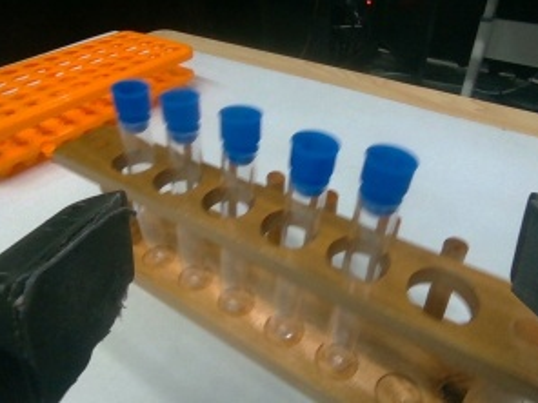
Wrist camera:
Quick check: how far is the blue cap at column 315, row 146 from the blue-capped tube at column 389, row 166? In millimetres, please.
Estimated: 27 mm.
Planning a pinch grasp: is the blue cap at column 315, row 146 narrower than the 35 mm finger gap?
Yes.
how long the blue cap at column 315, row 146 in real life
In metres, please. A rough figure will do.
I'd say 0.02 m.
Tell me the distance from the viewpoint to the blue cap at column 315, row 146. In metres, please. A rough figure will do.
I'd say 0.13 m.
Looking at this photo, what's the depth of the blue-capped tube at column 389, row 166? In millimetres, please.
Roughly 118 mm.
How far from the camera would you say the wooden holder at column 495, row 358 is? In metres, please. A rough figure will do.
Close to 0.11 m.
